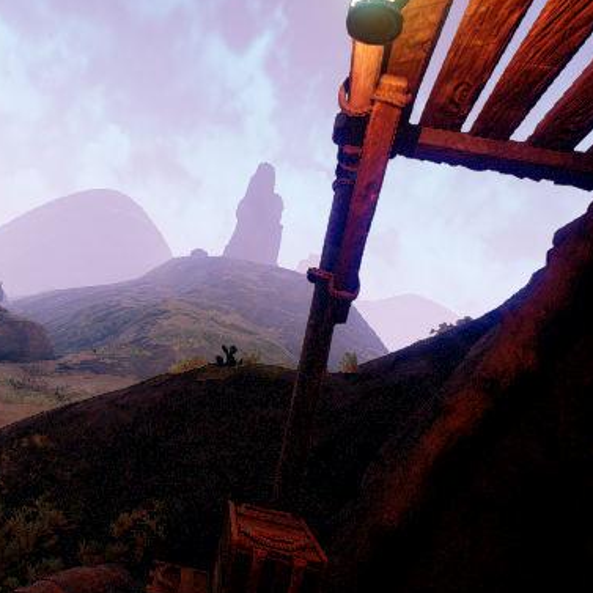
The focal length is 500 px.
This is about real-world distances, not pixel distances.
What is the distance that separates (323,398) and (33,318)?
7012cm

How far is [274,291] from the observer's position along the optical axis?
262 feet

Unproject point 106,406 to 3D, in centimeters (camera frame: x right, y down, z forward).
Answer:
(-287, 165, 734)

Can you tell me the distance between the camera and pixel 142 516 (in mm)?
5653

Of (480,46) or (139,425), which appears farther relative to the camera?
(139,425)

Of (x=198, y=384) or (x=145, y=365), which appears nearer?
(x=198, y=384)

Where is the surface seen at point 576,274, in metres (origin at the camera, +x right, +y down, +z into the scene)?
(2.41, -0.19, 4.60)

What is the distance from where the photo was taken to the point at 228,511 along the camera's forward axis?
13.3 feet

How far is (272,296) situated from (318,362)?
73809 mm

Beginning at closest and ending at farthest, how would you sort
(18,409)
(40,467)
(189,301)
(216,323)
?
(40,467), (18,409), (216,323), (189,301)

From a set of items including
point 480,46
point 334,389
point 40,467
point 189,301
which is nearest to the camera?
point 480,46

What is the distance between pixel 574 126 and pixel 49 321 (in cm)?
7045

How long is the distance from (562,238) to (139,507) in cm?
534

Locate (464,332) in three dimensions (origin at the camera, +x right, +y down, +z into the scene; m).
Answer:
(2.51, 0.55, 7.88)

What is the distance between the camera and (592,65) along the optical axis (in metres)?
3.31

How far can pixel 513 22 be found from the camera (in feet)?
10.0

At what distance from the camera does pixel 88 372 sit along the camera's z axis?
111ft

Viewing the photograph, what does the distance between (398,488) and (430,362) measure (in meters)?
3.56

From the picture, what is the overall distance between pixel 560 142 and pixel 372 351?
7401 cm

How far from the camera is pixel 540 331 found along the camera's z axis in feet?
14.8

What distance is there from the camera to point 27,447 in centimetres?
663

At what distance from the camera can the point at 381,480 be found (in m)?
4.75

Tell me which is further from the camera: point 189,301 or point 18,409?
point 189,301
